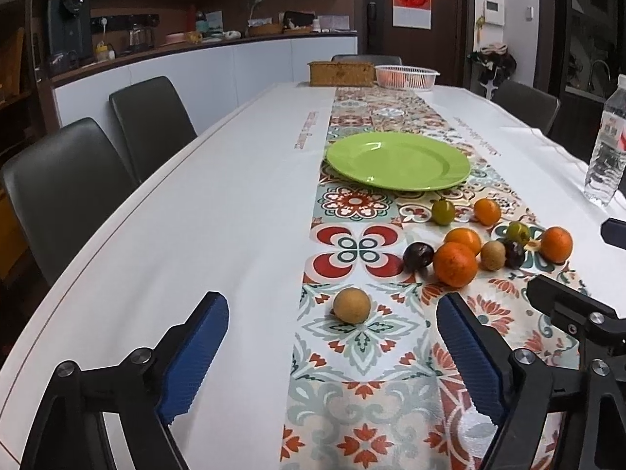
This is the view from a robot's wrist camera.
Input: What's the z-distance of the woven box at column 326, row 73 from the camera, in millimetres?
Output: 1088 mm
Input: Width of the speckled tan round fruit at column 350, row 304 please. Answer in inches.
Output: 1.1 in
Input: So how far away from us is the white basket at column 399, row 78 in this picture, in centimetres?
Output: 102.9 cm
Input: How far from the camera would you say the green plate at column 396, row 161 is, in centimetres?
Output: 45.6 cm
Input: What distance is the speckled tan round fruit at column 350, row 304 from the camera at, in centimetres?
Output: 20.9 cm
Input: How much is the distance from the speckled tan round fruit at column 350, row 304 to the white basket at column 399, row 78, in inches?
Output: 40.7 in
